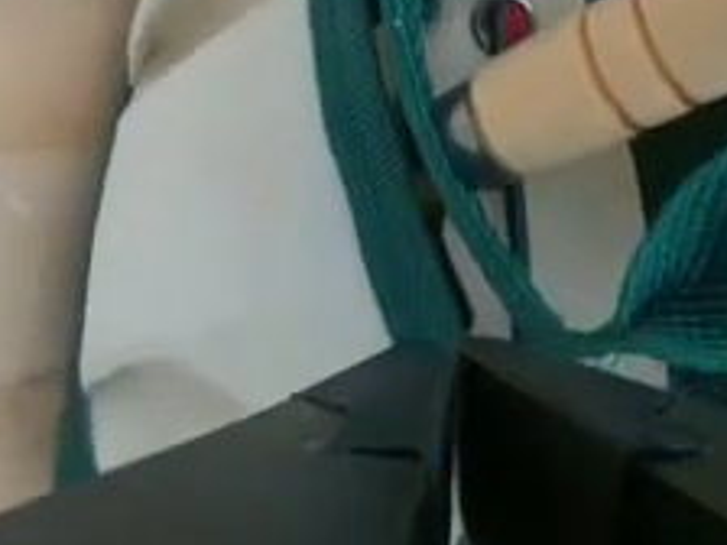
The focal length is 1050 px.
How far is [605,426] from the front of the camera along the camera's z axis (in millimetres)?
71

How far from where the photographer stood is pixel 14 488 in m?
0.202

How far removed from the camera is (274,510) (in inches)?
2.14

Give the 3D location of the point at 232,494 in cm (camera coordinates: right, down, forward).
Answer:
(-0.7, 1.2, 5.7)

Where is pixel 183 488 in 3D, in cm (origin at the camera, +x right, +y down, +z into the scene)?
(-1.0, 1.2, 5.8)

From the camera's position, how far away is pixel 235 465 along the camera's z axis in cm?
6.3

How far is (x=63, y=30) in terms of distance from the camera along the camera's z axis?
219mm

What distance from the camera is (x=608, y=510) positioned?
6.7cm

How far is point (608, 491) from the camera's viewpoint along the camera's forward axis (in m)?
0.067

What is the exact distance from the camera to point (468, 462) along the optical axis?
0.094 meters

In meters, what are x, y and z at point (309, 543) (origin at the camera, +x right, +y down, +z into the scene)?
(-0.003, 0.013, 0.050)

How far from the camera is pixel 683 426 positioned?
0.072 m
